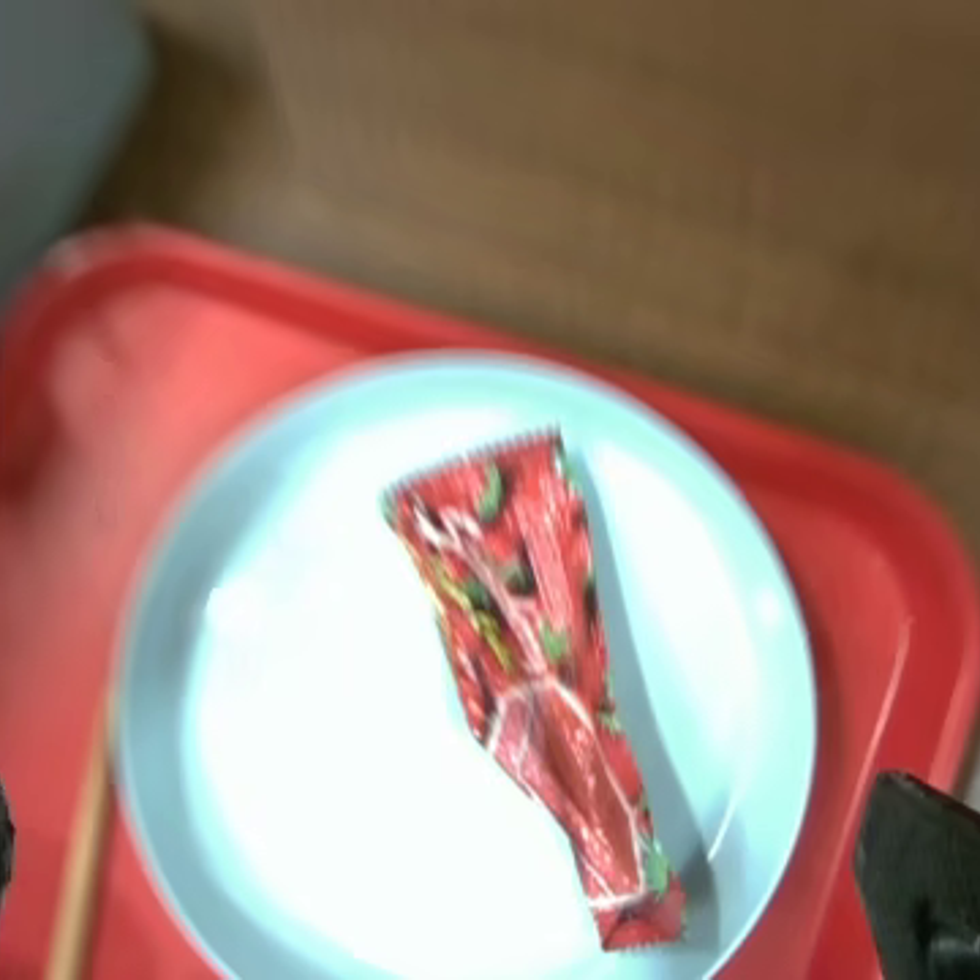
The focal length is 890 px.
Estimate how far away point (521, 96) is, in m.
0.29
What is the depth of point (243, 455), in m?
0.25
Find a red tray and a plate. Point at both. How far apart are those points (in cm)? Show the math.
Red tray: at (164, 330), depth ~ 28.7 cm
Plate: at (352, 856), depth ~ 24.7 cm
Difference across the image ~ 16.7 cm
Depth difference = 28.7 - 24.7 = 4.0 cm
Distance = sqrt(difference across the image**2 + depth difference**2) = sqrt(16.7**2 + 4.0**2) = 17.2 cm
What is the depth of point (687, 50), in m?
0.29
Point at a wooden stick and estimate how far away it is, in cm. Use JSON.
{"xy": [74, 913], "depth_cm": 25.4}
